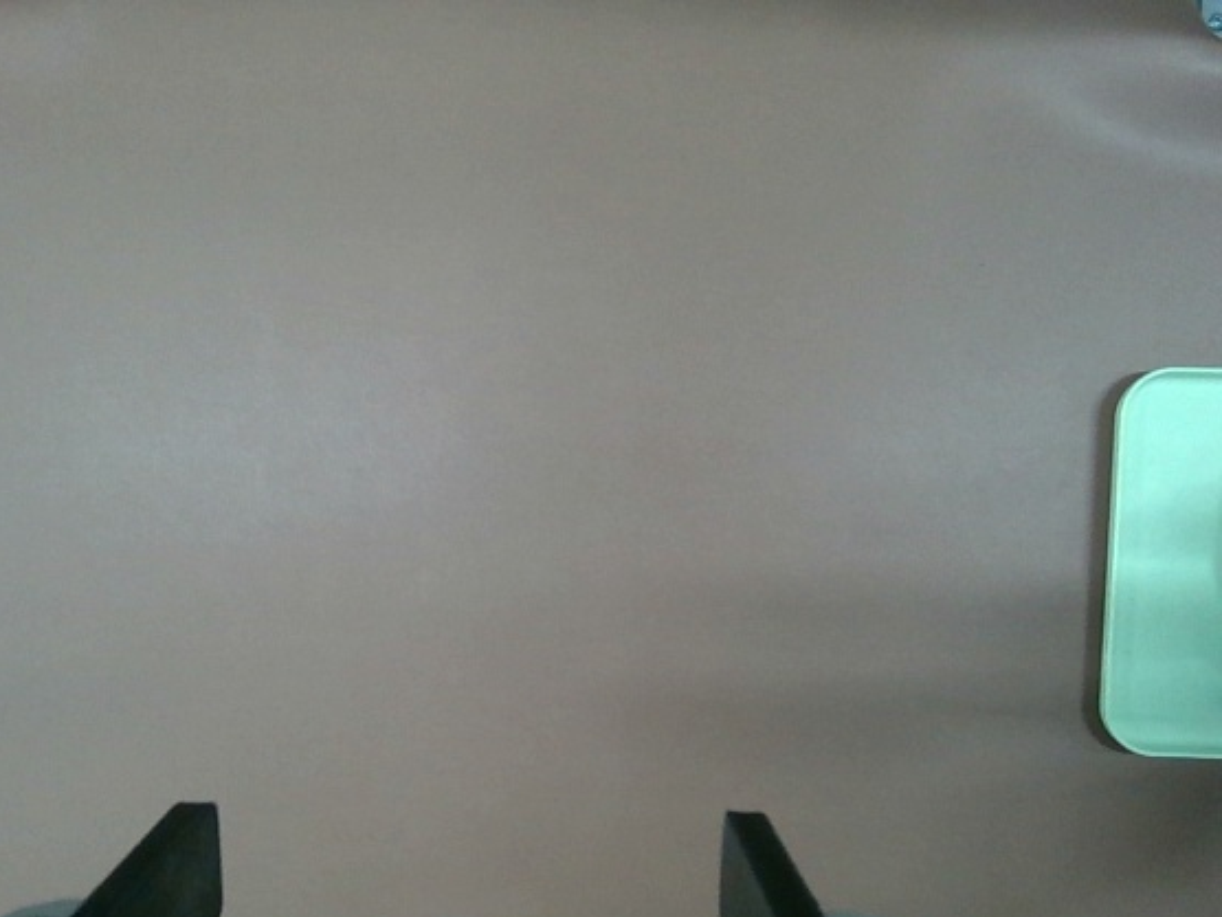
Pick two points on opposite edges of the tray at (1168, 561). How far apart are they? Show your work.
True span ≈ 26.5 cm
Opposite edges: (1159, 370), (1159, 757)
Apparent span = 757 - 370 = 387 px
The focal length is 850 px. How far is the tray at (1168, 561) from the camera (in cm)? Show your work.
Distance from the camera = focal length · true span / apparent span = 850 · 26.5 / 387 = 58.2 cm
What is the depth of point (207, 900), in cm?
14.8
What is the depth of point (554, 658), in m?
0.606
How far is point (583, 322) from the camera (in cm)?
59.9
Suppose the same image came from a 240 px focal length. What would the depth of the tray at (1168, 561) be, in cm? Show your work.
Distance from the camera = focal length · true span / apparent span = 240 · 26.5 / 387 = 16.4 cm
